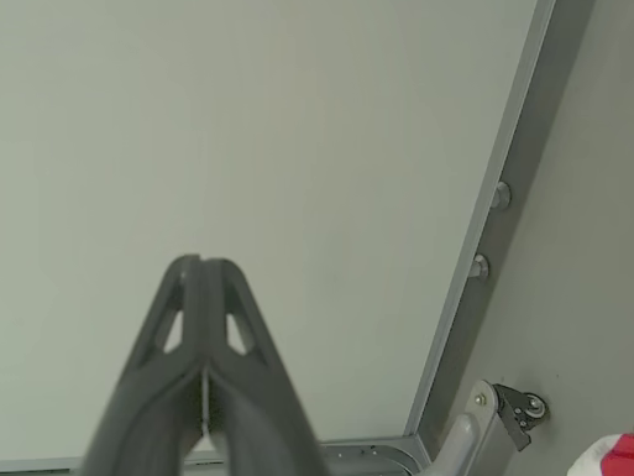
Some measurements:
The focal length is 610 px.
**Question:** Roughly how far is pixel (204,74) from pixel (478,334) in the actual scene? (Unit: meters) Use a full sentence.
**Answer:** The vector from pixel (204,74) to pixel (478,334) has a length of 0.565 meters.

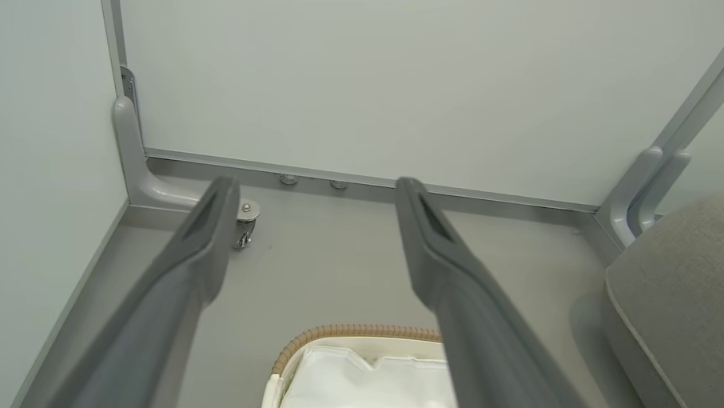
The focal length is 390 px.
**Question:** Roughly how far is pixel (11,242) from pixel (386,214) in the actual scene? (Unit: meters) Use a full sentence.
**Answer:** The vector from pixel (11,242) to pixel (386,214) has a length of 0.624 meters.

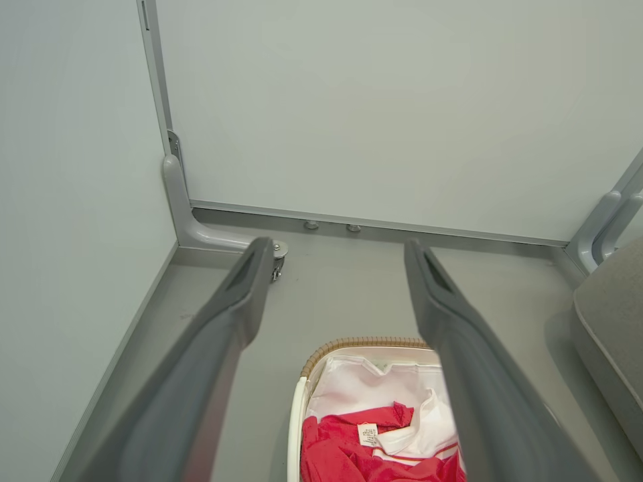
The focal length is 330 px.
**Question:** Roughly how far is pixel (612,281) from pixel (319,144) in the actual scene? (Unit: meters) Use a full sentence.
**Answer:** The vector from pixel (612,281) to pixel (319,144) has a length of 0.560 meters.

